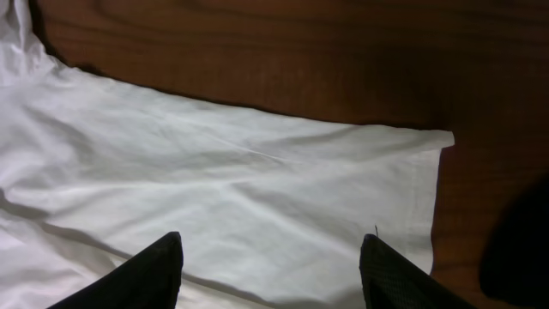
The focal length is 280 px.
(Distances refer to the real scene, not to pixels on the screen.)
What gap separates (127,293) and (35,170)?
327 mm

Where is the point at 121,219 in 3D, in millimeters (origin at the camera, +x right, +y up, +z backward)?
(-151, -66, -278)

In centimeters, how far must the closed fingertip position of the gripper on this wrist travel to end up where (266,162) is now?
16.3

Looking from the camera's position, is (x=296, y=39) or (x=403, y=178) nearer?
(x=403, y=178)

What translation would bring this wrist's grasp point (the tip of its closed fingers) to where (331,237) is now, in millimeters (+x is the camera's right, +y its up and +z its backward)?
(52, -39, -148)

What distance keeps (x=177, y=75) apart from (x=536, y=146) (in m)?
0.317

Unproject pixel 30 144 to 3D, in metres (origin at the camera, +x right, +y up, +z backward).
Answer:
(-0.264, 0.009, -0.301)

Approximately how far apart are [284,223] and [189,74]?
0.170 m

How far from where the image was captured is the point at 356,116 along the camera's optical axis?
0.800 ft

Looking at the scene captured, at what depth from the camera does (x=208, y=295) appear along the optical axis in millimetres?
259

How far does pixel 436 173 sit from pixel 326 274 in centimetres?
12.6

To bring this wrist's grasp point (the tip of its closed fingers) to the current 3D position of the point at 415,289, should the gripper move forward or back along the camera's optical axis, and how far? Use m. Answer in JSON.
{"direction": "back", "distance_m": 0.034}

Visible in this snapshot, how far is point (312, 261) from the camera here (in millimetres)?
244

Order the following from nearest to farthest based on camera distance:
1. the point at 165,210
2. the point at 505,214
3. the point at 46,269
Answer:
1. the point at 505,214
2. the point at 165,210
3. the point at 46,269

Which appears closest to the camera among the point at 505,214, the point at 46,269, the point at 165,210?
the point at 505,214

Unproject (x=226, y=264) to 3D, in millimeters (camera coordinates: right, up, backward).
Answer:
(-43, -103, -258)

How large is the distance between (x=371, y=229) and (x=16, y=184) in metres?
0.371

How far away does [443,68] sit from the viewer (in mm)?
233

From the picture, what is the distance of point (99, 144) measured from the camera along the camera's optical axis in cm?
28.6

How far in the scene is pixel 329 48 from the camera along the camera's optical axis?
25.0 cm

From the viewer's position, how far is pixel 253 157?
0.845 ft

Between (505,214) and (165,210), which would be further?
(165,210)

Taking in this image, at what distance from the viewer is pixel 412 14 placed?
23.9 centimetres

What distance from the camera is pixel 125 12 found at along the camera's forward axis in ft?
0.945

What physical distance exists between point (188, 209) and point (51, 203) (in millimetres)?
156

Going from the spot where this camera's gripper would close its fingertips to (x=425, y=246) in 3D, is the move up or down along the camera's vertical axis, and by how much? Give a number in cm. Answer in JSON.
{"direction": "down", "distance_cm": 4.3}
